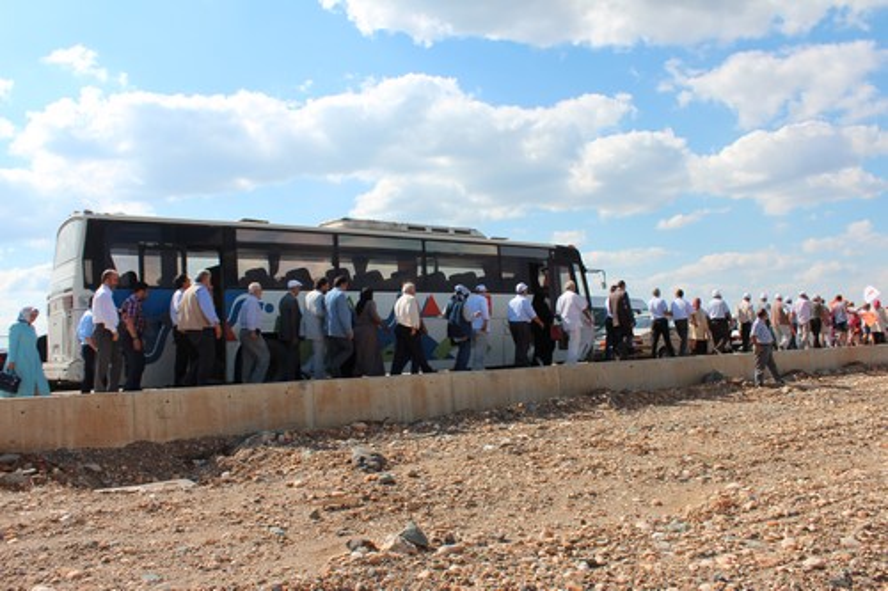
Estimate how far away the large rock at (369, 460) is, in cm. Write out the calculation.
Edges: (350, 454), (386, 466)
Physical span ≈ 38.6 cm
Span in the image = √((386 − 350)² + (466 − 454)²) = 38 px
Focal length ≈ 850 px
Depth = focal length × physical span / span in the image = 850 × 38.6 / 38 = 863.4 cm
